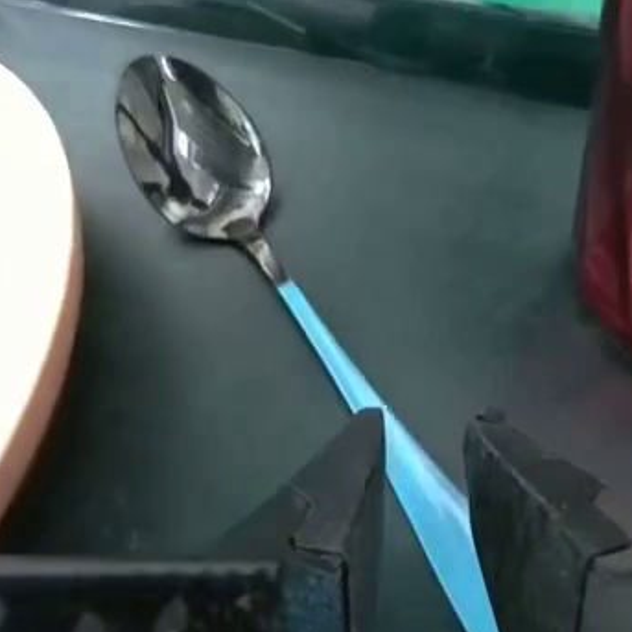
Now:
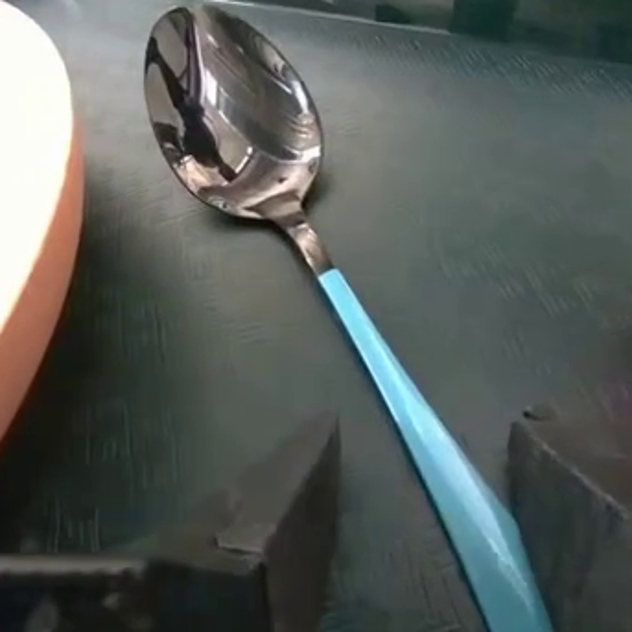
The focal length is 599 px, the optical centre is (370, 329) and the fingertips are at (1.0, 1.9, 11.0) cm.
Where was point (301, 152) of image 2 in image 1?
[255, 184]
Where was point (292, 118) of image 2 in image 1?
[248, 161]
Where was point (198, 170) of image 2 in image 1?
[177, 207]
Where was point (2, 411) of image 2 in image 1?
[43, 422]
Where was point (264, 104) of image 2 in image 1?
[227, 153]
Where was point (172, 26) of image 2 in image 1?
[145, 92]
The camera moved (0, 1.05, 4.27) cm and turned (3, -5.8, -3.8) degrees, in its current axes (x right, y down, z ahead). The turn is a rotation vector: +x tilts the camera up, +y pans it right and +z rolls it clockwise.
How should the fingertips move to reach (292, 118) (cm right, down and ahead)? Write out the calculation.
Same point in image 1: (248, 161)
Lens distortion: small
Without the rotation = (248, 161) rotated by (-3, 5.8, 3.8) degrees = (321, 191)
Shift in y = 191 − 118 = 73 px
Pixels from centre = 191 − 329 = -138 px
Depth = (focal length × move down − pixels from centre × move ahead) / shift = (599 × 1.05 − (-138) × 4.27) / 73 = (628.95 − (-589.26)) / 73 = 1218.21 / 73 = 16.7 cm
Right of the camera = (x − centre x) × depth / focal length = (292 − 370) × 16.7 / 599 = -2.2 cm
Down from the camera = (y − centre y) × depth / focal length = (118 − 329) × 16.7 / 599 = -5.9 cm
Offset = (right, down, depth) − fingertips = (-2.2, -5.9, 16.7) − (1.0, 1.9, 11.0) = (-3.2, -7.8, 5.7) cm
Would the fingertips close on that exact spot? no
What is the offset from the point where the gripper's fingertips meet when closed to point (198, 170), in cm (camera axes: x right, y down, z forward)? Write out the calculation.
Same point in image 1: (177, 207)
Lens distortion: small
Without the rotation = (177, 207) rotated by (-3, 5.8, 3.8) degrees = (251, 232)
Shift in y = 232 − 170 = 62 px
Pixels from centre = 232 − 329 = -97 px
Depth = (focal length × move down − pixels from centre × move ahead) / shift = (599 × 1.05 − (-97) × 4.27) / 62 = (628.95 − (-414.19)) / 62 = 1043.14 / 62 = 16.8 cm
Right of the camera = (x − centre x) × depth / focal length = (198 − 370) × 16.8 / 599 = -4.8 cm
Down from the camera = (y − centre y) × depth / focal length = (170 − 329) × 16.8 / 599 = -4.5 cm
Offset = (right, down, depth) − fingertips = (-4.8, -4.5, 16.8) − (1.0, 1.9, 11.0) = (-5.8, -6.4, 5.8) cm
Would the fingertips close on that exact spot? no
